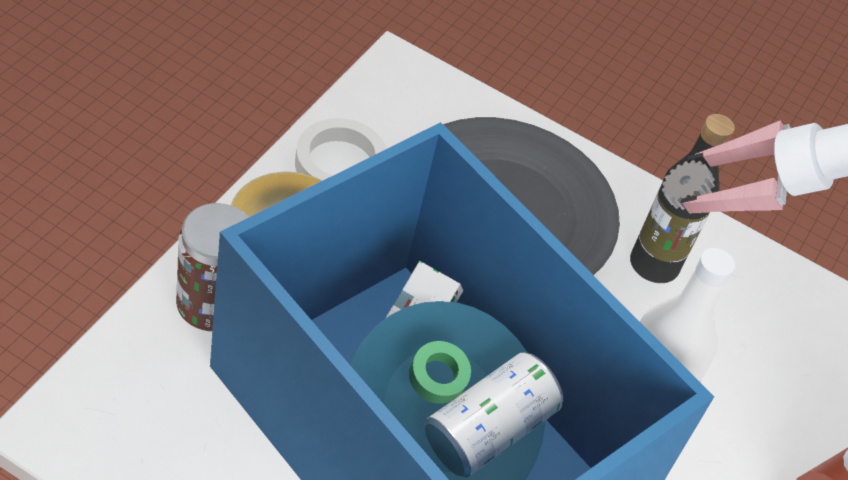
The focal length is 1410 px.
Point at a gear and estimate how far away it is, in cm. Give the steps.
Position in the image: (687, 182)
Endpoints: (665, 196), (708, 170)
Size in pixels = √((708 - 665)² + (196 - 170)²) = 50 px
True size ≈ 4.9 cm
Depth = focal length · true size / size in pixels = 1410 · 4.9 / 50 = 138.2 cm
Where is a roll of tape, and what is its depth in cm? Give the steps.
Position in the image: (448, 358)
Endpoints: (426, 399), (453, 345)
Size in pixels = √((453 - 426)² + (399 - 345)²) = 60 px
True size ≈ 5.8 cm
Depth = focal length · true size / size in pixels = 1410 · 5.8 / 60 = 136.3 cm
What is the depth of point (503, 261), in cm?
137.9
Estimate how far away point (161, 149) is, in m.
2.759
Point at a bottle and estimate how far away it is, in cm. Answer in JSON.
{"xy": [672, 225], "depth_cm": 151.0}
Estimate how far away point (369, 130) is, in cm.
162.9
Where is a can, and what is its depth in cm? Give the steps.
Position in the image: (494, 414)
Endpoints: (437, 454), (552, 373)
Size in pixels = √((552 - 437)² + (454 - 373)²) = 141 px
True size ≈ 13.2 cm
Depth = focal length · true size / size in pixels = 1410 · 13.2 / 141 = 132.0 cm
